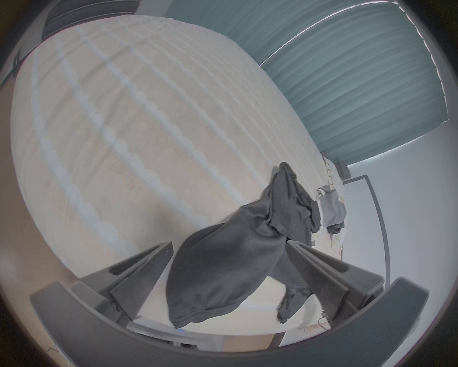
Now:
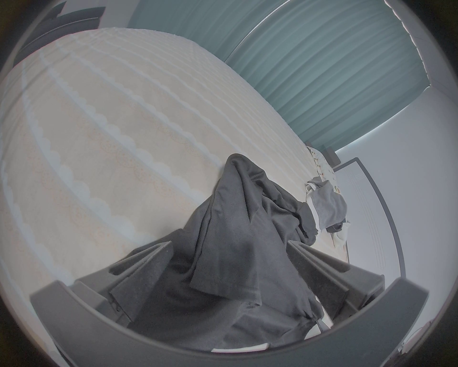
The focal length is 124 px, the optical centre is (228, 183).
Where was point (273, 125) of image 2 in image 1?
[298, 136]
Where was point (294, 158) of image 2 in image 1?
[311, 167]
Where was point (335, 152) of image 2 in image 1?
[348, 166]
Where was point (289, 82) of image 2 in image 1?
[316, 94]
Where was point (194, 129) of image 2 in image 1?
[259, 140]
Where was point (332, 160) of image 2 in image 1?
[343, 173]
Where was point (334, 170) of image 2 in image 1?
[343, 182]
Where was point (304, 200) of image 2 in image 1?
[315, 200]
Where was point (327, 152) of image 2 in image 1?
[339, 165]
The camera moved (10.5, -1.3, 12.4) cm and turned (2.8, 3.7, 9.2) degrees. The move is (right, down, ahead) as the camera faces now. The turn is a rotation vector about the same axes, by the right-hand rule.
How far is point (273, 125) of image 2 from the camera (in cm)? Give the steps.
Match in image 1: (298, 136)
Lens distortion: too large to triangulate
Depth by eye ≈ 57.8 cm
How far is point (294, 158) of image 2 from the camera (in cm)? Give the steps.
Match in image 1: (311, 167)
Lens distortion: too large to triangulate
Depth by eye ≈ 54.2 cm
